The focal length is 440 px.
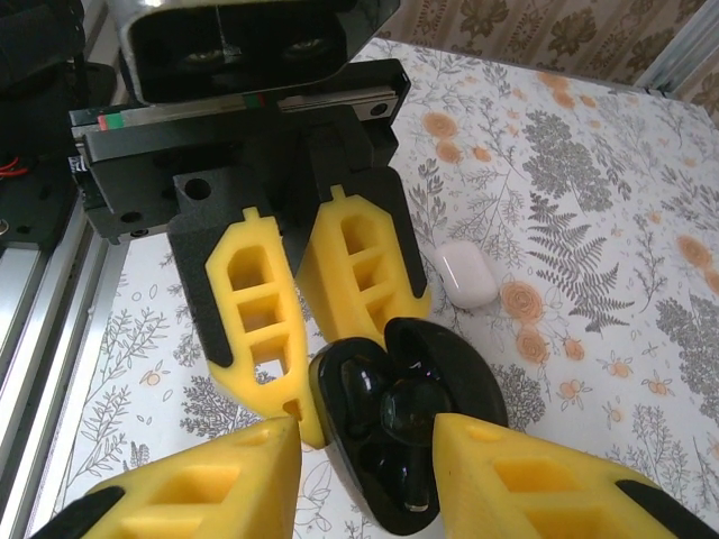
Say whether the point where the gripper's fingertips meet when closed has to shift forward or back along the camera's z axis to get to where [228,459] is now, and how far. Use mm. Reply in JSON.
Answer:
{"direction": "back", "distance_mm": 22}

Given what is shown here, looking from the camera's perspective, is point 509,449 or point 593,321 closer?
point 509,449

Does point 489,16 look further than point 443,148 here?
Yes

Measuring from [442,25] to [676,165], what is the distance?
361 mm

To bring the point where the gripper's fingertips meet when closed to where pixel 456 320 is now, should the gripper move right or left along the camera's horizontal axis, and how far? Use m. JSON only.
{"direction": "right", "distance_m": 0.075}

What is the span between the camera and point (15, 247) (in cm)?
30.6

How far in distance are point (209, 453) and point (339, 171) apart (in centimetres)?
7.6

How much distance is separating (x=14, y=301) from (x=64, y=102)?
0.473 feet

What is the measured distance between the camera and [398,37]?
2.051ft

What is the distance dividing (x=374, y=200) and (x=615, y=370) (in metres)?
0.34

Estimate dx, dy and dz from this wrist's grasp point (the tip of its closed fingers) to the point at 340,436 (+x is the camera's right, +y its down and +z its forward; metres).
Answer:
(-0.006, 0.003, 0.009)

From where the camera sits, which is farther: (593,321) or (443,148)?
(443,148)

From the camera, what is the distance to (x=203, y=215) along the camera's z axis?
0.347 ft

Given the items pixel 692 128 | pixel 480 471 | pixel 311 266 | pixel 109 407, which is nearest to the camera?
pixel 480 471

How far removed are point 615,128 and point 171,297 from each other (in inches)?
21.96

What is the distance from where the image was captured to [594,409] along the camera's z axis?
1.126ft

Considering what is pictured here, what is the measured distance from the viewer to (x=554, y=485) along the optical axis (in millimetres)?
70

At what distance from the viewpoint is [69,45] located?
0.28 meters

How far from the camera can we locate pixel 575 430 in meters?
0.33

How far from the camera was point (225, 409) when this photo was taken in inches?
11.14

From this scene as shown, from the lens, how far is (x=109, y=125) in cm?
10.4

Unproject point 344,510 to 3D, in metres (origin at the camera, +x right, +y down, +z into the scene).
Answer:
(-0.011, 0.149, 0.268)

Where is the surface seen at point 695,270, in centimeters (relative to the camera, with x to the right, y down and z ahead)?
(34.8, 0.1, 45.3)

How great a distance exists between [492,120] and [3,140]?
18.01 inches

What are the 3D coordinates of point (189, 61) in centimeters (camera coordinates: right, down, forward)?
(-3.1, -3.7, 7.7)

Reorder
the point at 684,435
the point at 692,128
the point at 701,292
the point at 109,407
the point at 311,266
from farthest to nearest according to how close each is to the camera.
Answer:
the point at 692,128, the point at 701,292, the point at 684,435, the point at 109,407, the point at 311,266

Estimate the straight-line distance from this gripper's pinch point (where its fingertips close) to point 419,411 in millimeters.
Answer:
12
